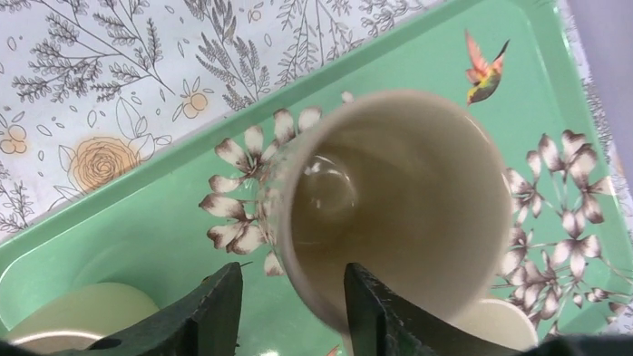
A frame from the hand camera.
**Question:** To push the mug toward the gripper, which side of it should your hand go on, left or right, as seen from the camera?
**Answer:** Right.

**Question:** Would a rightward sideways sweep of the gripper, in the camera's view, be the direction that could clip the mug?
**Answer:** Yes.

